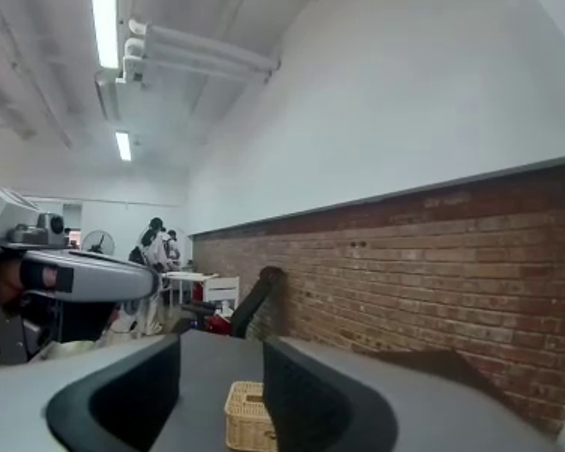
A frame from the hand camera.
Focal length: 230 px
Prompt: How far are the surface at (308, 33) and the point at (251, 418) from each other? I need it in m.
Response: Roughly 2.11 m

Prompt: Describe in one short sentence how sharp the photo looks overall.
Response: The photo is rather soft and hazy, with the background people and objects lacking fine detail.

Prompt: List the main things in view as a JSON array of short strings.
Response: ["wicker basket", "dark gripper fingers", "grey tabletop", "brick wall", "white upper wall", "ceiling lights", "ceiling pipes", "robot arm", "people in the background", "fan"]

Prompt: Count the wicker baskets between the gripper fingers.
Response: Just one

